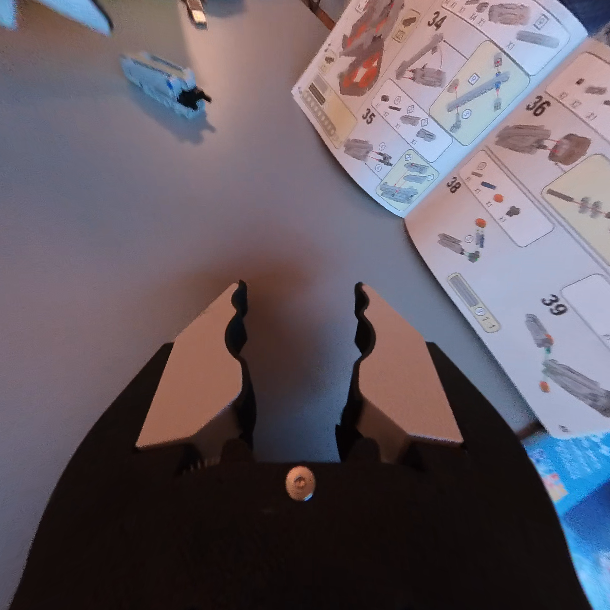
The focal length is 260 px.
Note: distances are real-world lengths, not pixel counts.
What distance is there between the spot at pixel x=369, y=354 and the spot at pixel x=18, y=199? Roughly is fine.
23 cm.
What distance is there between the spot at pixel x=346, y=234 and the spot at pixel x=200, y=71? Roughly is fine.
22 cm.
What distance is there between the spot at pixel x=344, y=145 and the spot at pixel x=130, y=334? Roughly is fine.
21 cm.
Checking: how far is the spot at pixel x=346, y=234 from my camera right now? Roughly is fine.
20 cm.
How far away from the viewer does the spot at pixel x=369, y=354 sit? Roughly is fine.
9 cm.
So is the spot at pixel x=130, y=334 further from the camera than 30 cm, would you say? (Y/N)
N.
